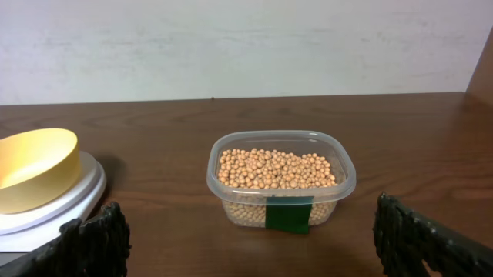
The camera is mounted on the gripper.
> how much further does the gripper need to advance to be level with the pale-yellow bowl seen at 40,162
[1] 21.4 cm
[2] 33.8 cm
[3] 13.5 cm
[1] 21.4 cm
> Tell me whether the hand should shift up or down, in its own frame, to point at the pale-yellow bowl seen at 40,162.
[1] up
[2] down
[2] down
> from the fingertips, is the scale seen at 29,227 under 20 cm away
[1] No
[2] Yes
[1] No
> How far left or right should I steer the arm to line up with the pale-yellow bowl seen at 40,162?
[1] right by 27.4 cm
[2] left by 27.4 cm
[2] left by 27.4 cm
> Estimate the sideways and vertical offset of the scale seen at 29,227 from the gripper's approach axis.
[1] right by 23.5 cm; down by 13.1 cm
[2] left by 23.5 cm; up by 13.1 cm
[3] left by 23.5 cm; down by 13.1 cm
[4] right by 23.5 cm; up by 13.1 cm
[3] left by 23.5 cm; down by 13.1 cm
